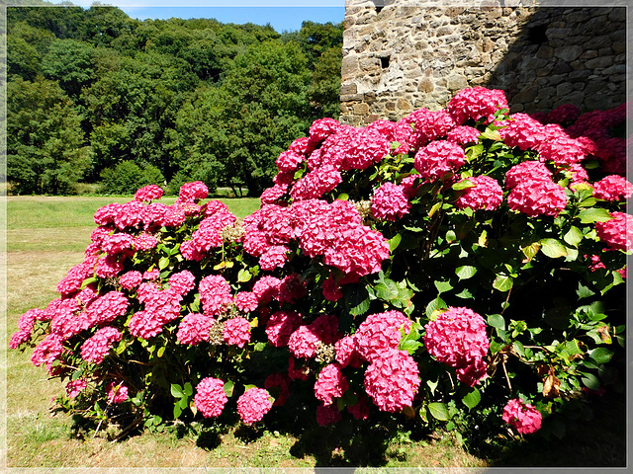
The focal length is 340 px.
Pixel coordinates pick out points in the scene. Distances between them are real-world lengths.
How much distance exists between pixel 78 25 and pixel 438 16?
62975mm

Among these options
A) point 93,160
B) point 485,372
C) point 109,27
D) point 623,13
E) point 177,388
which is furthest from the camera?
point 109,27

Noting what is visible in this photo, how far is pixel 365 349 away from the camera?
182 cm

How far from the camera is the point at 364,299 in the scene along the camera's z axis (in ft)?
6.08

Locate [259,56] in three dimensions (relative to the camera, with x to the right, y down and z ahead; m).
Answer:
(-4.35, -13.80, 26.38)

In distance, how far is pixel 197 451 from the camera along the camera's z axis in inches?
97.0

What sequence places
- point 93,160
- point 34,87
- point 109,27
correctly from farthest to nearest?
point 109,27 > point 93,160 > point 34,87

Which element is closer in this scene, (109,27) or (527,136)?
(527,136)

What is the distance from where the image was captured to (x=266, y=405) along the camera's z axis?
2.38m

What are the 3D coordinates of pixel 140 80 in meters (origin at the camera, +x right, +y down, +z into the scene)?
(-17.50, -15.63, 34.38)

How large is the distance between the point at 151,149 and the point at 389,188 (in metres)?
36.9

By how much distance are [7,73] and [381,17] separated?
38122 millimetres

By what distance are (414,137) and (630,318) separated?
5.38ft

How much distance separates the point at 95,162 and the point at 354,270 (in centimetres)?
3792

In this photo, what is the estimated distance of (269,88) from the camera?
2512cm

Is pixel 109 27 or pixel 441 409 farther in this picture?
pixel 109 27

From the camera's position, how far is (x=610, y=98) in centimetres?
393

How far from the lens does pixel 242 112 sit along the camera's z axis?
80.5ft

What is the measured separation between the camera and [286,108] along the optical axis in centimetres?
2622

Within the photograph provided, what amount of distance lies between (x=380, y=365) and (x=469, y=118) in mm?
1762

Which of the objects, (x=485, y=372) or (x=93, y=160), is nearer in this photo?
(x=485, y=372)

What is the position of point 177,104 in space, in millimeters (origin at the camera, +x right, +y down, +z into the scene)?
(-14783, -14151, 36688)

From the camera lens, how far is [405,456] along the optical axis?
7.47 feet
